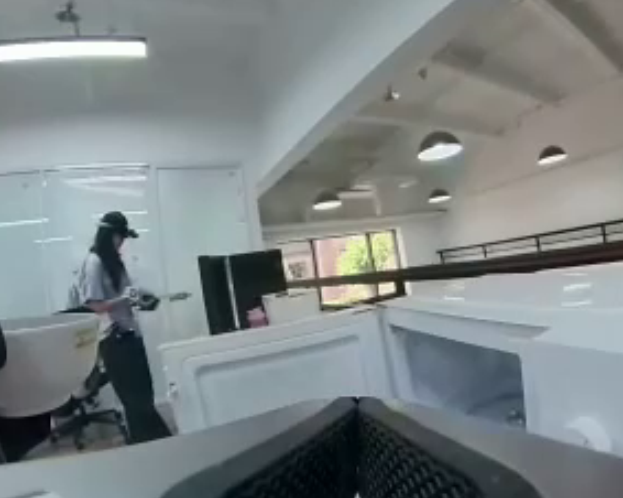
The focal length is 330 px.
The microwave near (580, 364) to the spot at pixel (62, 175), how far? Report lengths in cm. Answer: around 400.9cm
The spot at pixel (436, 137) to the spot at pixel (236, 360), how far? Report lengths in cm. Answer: around 355.6cm
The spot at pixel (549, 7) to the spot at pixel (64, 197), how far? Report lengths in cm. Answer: around 569.7cm
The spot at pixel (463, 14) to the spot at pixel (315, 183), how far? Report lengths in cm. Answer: around 536.2cm
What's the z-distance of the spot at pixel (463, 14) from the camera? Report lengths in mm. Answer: around 1241mm
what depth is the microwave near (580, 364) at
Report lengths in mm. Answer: around 184mm
